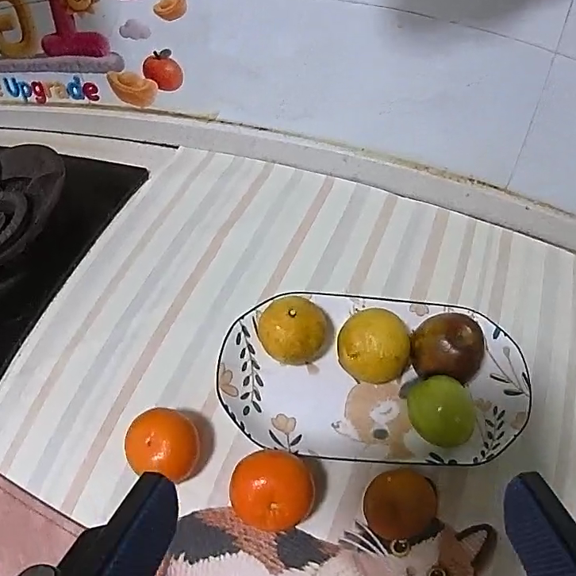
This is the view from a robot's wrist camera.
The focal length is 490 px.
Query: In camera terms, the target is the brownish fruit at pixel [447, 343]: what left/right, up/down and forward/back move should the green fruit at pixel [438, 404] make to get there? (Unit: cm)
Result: right: 1.2; up: 4.8; forward: 2.4
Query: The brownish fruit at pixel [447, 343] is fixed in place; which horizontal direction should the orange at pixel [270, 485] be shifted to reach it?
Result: right
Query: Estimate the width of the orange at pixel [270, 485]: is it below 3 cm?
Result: No.
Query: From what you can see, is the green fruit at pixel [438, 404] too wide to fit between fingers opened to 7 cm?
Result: No.
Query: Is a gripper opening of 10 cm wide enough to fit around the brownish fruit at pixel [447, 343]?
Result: Yes.
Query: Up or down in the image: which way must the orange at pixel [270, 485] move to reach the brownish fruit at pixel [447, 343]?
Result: up
